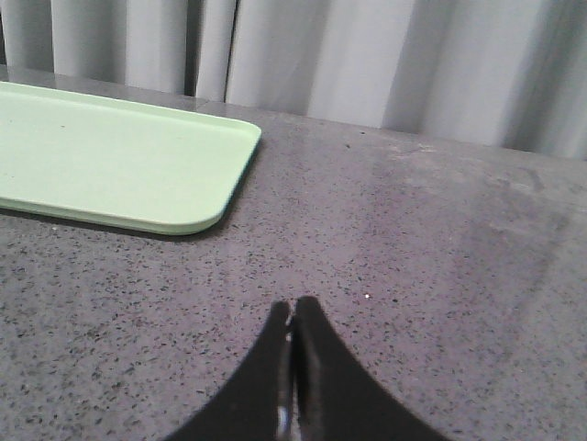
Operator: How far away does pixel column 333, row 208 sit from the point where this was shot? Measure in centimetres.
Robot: Looks like 37.7cm.
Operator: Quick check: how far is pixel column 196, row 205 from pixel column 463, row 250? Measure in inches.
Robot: My estimate is 8.0in.
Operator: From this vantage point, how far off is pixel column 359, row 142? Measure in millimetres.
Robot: Approximately 563mm.
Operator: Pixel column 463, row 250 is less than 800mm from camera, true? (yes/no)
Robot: yes
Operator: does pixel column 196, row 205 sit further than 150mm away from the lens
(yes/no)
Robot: yes
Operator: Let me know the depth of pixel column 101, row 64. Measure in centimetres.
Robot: The depth is 67.7cm.
